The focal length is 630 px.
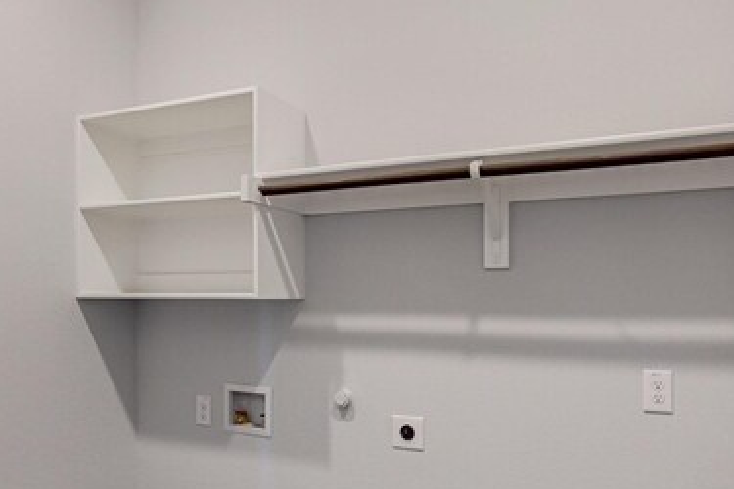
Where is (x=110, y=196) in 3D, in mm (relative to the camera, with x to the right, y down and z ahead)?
(-981, -180, 2378)

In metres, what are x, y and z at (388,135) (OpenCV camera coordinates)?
(0.07, -0.35, 2.09)

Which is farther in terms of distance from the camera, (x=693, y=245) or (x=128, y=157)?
(x=128, y=157)

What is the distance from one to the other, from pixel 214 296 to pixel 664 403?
1.35 meters

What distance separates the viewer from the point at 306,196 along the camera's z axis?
2022 mm

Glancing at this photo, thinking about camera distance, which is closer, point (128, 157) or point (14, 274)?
point (14, 274)

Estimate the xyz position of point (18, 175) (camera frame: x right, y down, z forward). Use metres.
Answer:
(-1.15, -0.23, 2.05)

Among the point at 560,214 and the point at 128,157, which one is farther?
the point at 128,157

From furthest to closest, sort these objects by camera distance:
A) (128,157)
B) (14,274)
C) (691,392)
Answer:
1. (128,157)
2. (14,274)
3. (691,392)

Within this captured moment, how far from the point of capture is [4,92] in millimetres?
2024

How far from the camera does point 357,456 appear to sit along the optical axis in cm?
205

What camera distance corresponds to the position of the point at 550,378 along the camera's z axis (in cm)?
182

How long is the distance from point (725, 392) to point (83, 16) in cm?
242

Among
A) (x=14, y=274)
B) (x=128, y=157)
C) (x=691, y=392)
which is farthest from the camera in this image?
(x=128, y=157)

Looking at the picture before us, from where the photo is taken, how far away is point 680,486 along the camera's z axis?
1.67 m

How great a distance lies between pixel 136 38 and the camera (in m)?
2.58

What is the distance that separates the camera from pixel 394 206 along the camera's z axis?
202 cm

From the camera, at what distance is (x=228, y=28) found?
2.40 metres

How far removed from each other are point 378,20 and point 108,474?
1.91 metres

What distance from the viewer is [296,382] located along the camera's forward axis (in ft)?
7.11

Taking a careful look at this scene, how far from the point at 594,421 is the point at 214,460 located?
1356 millimetres

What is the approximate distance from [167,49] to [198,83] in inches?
8.9

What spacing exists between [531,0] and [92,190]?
1624 millimetres
